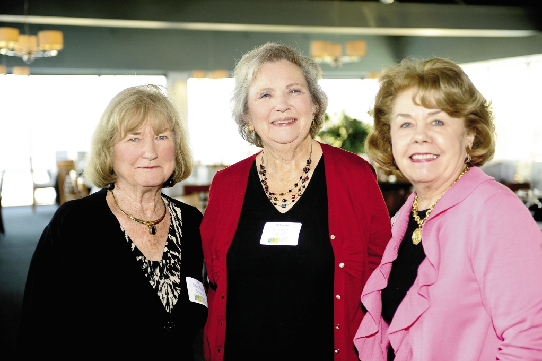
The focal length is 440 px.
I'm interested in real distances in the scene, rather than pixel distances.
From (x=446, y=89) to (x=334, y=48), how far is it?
29.1ft

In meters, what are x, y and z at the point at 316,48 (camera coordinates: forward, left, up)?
(9.37, -0.97, 2.81)

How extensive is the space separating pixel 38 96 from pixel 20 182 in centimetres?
295

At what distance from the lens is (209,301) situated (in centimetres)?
201

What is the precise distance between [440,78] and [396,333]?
2.70 feet

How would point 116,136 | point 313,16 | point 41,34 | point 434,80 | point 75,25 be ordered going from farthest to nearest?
1. point 75,25
2. point 313,16
3. point 41,34
4. point 116,136
5. point 434,80

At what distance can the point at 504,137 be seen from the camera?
10.4 m

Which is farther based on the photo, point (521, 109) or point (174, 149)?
point (521, 109)

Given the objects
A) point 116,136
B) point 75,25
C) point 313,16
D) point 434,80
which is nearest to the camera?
point 434,80

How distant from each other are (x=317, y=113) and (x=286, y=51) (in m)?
0.34

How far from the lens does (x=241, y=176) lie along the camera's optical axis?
204 cm

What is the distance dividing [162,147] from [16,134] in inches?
483

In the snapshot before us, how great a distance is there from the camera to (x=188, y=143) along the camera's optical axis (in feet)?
6.91

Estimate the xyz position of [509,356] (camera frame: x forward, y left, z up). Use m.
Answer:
(1.15, -0.62, -0.46)

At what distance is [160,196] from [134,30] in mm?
11299

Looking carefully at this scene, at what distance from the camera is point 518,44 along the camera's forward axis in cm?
1083

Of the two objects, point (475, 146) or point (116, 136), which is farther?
point (116, 136)

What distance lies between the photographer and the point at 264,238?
5.95ft

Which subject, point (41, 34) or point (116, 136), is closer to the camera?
point (116, 136)

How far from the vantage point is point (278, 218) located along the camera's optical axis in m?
1.85

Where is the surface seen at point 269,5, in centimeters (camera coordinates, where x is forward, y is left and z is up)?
(933, 3, 371)

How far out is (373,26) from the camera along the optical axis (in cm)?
991

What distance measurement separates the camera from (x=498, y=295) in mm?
1152
